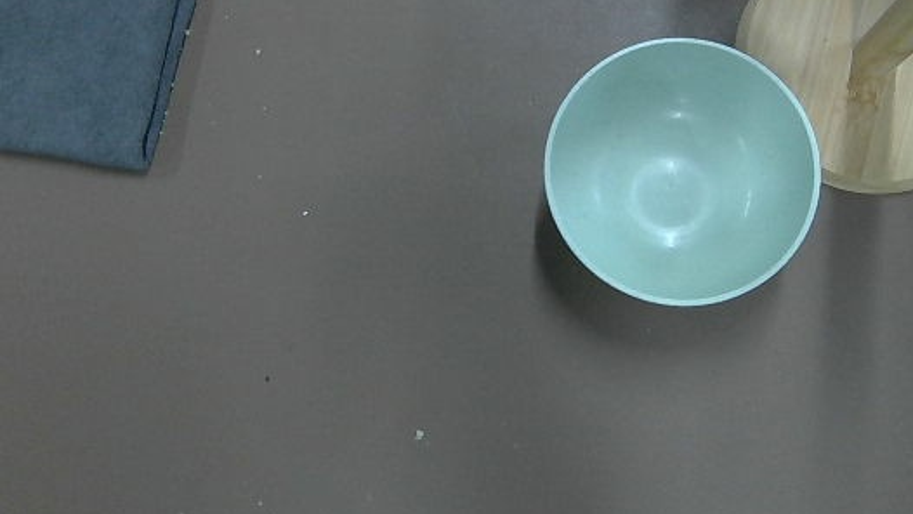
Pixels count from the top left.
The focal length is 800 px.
The green bowl is approximately 0.134 meters in width.
The green bowl sits 0.440 meters from the camera.
